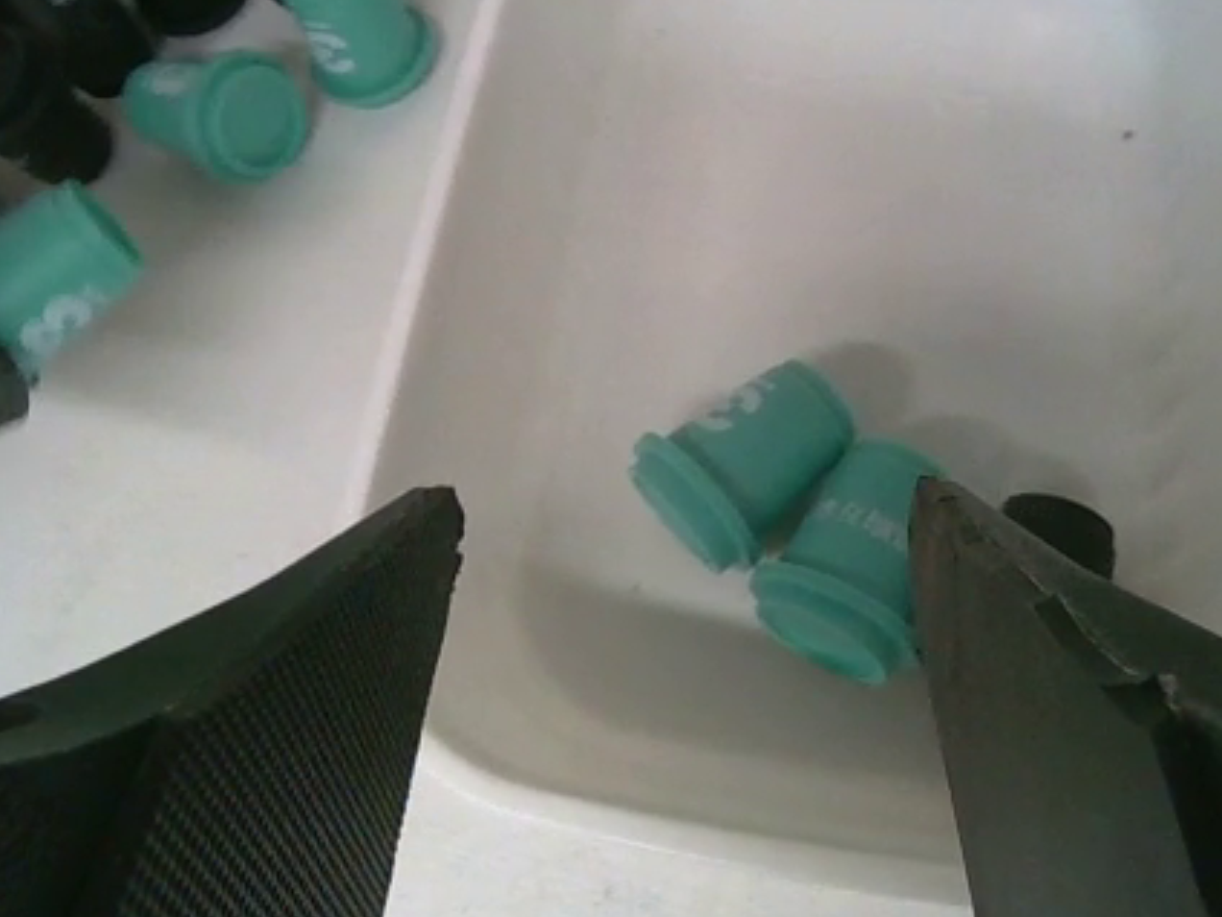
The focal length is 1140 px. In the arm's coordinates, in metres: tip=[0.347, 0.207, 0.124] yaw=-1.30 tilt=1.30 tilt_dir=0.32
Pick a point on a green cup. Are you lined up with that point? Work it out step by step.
Green cup: at (30, 281)
Where the gripper would land, going straight down: (754, 668)
Offset right in the picture ≈ -0.139 m
Offset up in the picture ≈ 0.071 m
Picture right, in the arm's axes = (cos(yaw), sin(yaw)) = (cos(-1.30), sin(-1.30)) = (0.267, -0.964)
Picture up, in the arm's axes = (-sin(yaw), cos(yaw)) = (0.964, 0.267)
Move = offset right × picture right + offset up × picture up = -0.139 × (0.267, -0.964) + 0.071 × (0.964, 0.267) = (0.031, 0.153) m
New position = tip + move = (0.347, 0.207) + (0.031, 0.153) = (0.378, 0.360) m
Length of the move = √(0.031² + 0.153²) = 0.156 m
Lined up (within 0.02 m)? 0.156 ≥ 0.02, so no
